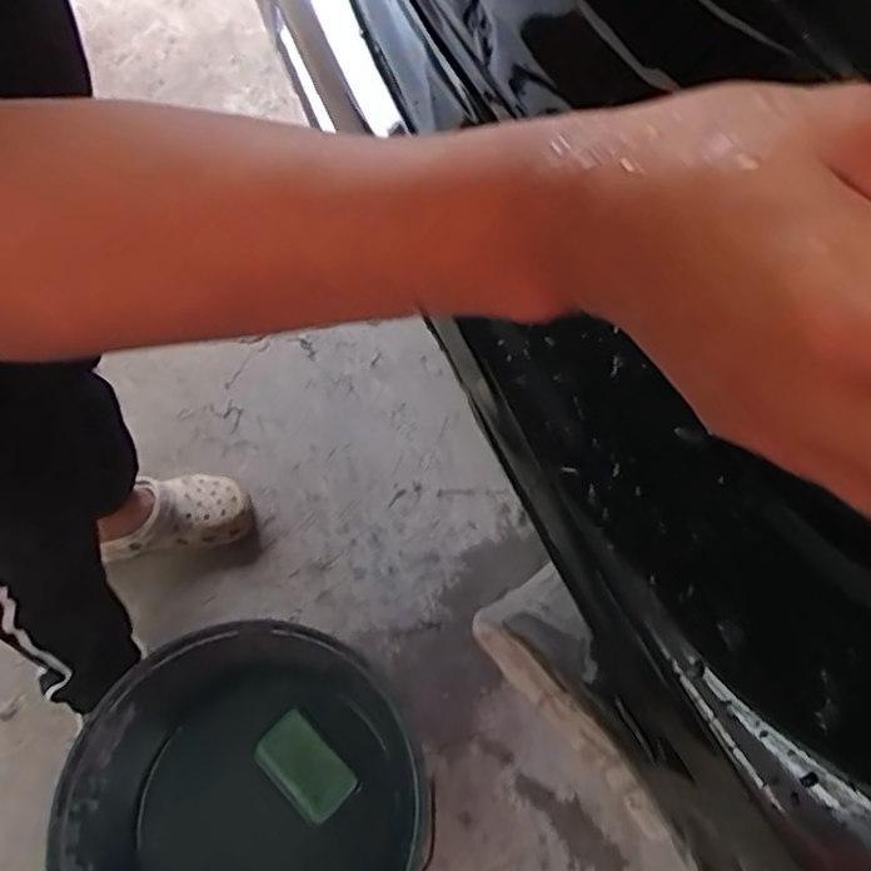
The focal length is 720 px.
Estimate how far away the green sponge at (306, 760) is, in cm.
77.4
